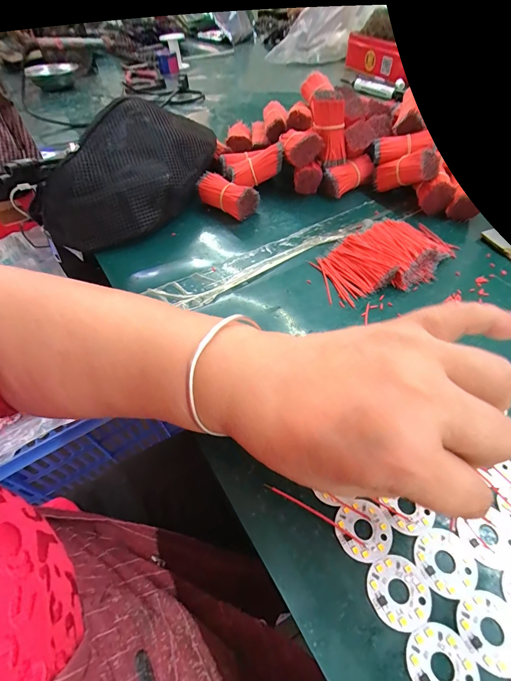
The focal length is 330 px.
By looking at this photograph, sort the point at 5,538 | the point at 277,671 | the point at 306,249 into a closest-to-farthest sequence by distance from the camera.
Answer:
1. the point at 5,538
2. the point at 277,671
3. the point at 306,249

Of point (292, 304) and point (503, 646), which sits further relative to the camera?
point (292, 304)

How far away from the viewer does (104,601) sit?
204mm

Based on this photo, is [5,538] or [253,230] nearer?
[5,538]

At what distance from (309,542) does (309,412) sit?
0.308 feet

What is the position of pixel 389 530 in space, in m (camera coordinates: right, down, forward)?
(0.076, 0.108, 0.187)

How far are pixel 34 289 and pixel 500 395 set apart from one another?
265 mm

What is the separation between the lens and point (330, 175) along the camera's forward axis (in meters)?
0.396

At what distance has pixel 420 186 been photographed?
385mm

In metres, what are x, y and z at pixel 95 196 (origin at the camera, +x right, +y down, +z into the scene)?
(-0.171, -0.153, 0.349)

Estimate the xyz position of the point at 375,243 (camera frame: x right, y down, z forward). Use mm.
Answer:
(119, -96, 325)

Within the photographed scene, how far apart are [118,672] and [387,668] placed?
137mm

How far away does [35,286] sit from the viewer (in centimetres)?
21.4

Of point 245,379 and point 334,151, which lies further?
point 334,151

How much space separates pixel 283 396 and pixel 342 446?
1.38 inches

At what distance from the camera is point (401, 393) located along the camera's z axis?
4.95 inches

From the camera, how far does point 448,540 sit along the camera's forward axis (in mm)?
183

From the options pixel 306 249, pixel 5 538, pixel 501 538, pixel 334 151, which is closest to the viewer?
pixel 5 538

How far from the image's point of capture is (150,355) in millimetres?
182

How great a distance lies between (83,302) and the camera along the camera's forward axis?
0.682ft

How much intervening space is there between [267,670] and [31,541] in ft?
0.669

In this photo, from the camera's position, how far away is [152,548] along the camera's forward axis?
281mm

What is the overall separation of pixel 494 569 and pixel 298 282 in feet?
0.808
